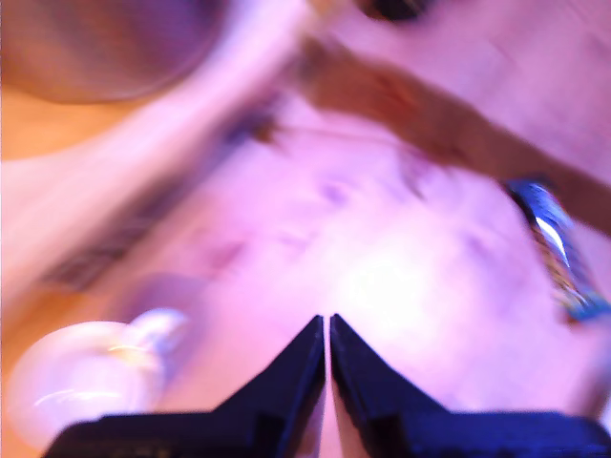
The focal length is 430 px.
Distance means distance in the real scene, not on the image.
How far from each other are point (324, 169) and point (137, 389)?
263mm

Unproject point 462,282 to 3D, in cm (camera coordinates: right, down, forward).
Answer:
(14.4, 4.5, 42.7)

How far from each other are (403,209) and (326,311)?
134 millimetres

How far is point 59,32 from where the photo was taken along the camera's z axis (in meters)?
0.217

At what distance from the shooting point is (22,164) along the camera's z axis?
0.277 m

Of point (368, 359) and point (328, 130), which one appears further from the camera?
point (328, 130)

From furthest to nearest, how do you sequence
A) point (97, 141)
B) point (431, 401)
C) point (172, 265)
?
1. point (172, 265)
2. point (97, 141)
3. point (431, 401)

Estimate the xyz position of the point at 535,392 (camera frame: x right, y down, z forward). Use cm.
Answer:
(20.2, 14.3, 40.1)

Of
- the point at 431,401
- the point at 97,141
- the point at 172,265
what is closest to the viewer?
the point at 431,401

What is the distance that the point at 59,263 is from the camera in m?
0.275

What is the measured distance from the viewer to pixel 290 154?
44.8 centimetres

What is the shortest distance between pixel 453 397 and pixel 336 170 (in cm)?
24.5

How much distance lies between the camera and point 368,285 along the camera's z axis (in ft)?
1.364

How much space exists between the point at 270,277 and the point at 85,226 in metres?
0.173

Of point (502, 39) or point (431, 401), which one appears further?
point (502, 39)

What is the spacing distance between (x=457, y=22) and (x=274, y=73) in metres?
0.309

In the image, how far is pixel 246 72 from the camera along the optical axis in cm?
31.8

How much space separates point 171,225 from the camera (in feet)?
1.337

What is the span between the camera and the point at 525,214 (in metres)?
0.459

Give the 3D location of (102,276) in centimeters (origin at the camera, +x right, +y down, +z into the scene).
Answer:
(-19.0, 3.4, 38.6)

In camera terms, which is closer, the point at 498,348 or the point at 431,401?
the point at 431,401

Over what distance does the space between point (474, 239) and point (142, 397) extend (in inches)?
13.36

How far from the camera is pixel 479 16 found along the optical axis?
20.85 inches
